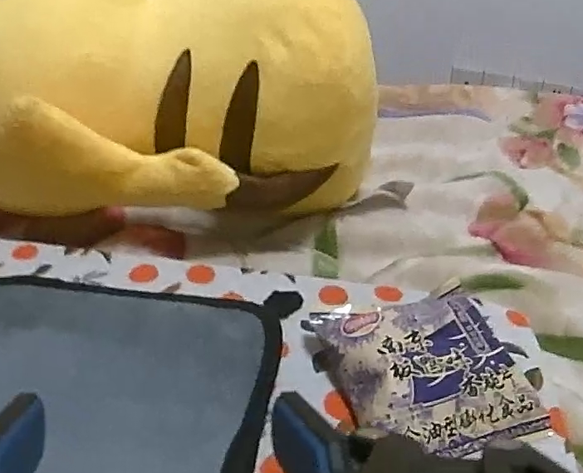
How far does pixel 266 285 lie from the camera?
17.48 inches

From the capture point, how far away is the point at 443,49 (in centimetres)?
153.3

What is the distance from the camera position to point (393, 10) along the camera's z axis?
1.494 metres

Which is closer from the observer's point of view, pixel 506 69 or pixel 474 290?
pixel 474 290

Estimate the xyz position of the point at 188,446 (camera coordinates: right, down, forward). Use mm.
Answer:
(-47, 102, 284)

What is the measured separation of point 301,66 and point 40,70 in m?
0.218

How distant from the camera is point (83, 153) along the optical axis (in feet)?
1.444

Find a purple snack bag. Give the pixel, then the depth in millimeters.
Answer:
[433,372], 333 millimeters

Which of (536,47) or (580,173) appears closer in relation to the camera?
(580,173)

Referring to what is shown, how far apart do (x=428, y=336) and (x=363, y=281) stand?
14.0 cm

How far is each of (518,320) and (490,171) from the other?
0.918ft

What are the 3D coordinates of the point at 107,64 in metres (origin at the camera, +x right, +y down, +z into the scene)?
(-0.150, -0.147, 0.487)

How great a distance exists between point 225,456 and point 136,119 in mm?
316

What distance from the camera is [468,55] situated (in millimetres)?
1536

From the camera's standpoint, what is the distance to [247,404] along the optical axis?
0.321m

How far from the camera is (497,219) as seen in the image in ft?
1.922

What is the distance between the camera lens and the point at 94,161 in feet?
1.463

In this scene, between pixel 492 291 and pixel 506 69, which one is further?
pixel 506 69
